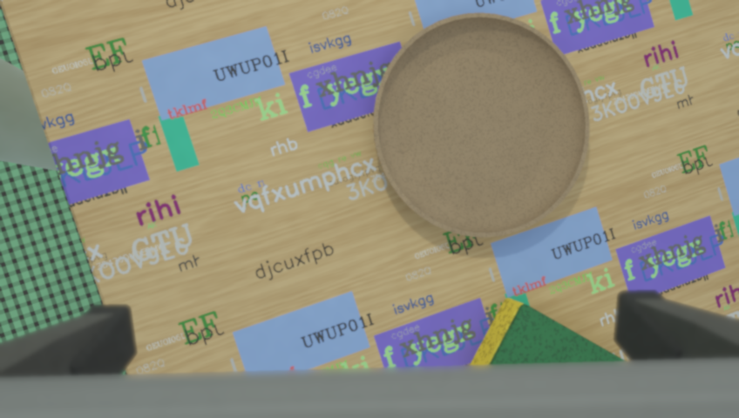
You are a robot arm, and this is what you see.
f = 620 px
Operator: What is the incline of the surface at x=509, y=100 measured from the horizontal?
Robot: 0 deg
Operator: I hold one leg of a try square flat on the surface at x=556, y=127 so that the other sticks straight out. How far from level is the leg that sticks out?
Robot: 64 deg
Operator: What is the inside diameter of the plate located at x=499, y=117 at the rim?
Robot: 5.6 inches
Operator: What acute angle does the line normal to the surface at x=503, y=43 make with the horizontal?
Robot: 59 deg
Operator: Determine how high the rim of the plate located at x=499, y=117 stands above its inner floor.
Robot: 0.7 inches
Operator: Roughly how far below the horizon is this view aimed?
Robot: 82 deg
